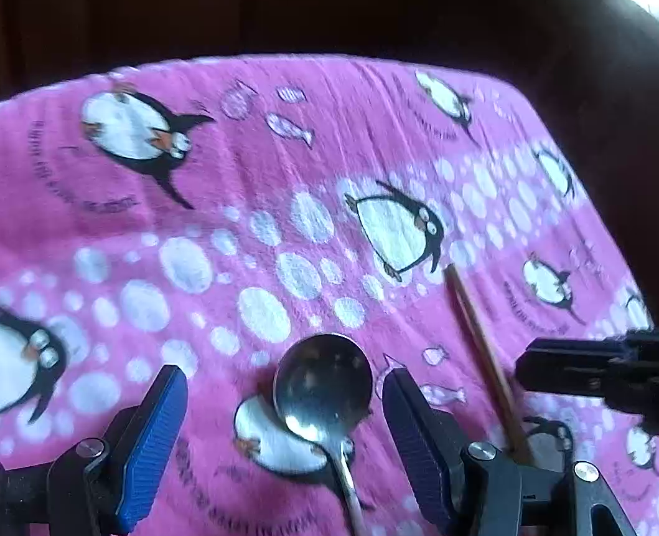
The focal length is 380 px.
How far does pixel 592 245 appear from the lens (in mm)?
265

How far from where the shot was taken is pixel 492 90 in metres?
0.275

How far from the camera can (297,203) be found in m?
0.173

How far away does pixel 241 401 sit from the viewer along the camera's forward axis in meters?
0.131

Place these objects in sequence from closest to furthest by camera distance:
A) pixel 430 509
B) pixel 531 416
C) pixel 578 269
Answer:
pixel 430 509 → pixel 531 416 → pixel 578 269

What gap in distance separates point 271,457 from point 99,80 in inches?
6.63

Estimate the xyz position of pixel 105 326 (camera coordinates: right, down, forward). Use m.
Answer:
(-0.083, 0.022, 0.124)

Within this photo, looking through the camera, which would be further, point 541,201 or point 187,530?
point 541,201

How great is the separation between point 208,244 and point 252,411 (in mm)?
69

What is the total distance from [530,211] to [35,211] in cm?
29.2

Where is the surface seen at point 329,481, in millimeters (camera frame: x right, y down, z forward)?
(2, 77, 124)

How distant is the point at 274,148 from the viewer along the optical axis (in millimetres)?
168

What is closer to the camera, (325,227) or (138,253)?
(138,253)

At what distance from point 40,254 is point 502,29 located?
0.862 metres

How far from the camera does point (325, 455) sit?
130 millimetres

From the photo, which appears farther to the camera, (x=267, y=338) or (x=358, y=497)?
(x=267, y=338)

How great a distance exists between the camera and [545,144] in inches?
11.56

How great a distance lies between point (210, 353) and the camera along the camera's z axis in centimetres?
13.6

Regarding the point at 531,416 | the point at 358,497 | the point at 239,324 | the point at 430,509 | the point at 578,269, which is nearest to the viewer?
the point at 430,509

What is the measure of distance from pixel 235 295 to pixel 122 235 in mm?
52

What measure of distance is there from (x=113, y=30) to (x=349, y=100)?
0.508 m

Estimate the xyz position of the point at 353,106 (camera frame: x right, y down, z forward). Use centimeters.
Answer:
(1.5, -8.6, 19.2)

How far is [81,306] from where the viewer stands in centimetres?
12.3
